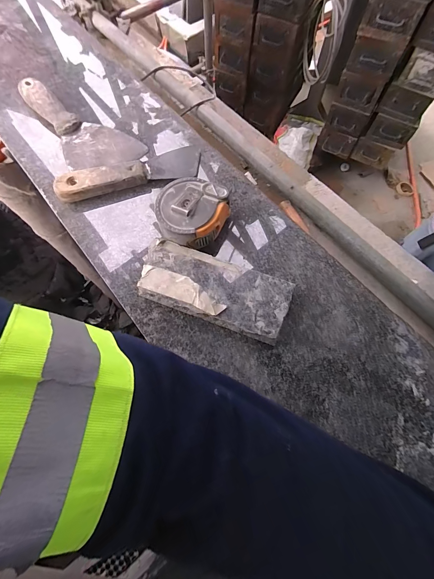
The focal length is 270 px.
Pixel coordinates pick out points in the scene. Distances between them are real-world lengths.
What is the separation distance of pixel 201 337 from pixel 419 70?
1751 millimetres

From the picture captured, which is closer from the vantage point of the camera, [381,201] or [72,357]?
[72,357]

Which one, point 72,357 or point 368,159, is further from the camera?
point 368,159

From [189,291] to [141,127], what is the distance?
0.253 m

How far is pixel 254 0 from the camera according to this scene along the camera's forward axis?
127.4 cm

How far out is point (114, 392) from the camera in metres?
0.110

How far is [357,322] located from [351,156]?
1837 millimetres

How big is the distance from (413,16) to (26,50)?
1504 mm

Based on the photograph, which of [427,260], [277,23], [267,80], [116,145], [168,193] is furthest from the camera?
[267,80]

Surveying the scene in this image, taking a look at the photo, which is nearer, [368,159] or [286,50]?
[286,50]

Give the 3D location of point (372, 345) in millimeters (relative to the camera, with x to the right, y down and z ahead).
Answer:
(146, 52, 254)

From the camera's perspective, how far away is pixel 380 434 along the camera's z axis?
22.8cm

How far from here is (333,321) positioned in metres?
0.264

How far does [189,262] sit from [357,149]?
1851 millimetres

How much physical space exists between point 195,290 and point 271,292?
72 millimetres

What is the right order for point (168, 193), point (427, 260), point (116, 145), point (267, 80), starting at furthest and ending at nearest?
point (267, 80) > point (427, 260) > point (116, 145) > point (168, 193)

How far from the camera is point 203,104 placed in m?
0.875

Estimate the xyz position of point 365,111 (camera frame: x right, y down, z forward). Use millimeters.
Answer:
(817, -979, 1481)

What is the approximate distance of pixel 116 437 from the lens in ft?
0.346

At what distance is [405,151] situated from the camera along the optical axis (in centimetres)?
186.7

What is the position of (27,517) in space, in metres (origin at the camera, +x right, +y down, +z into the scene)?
(-0.062, 0.074, 0.088)

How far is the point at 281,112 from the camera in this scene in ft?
5.593

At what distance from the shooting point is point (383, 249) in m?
0.759
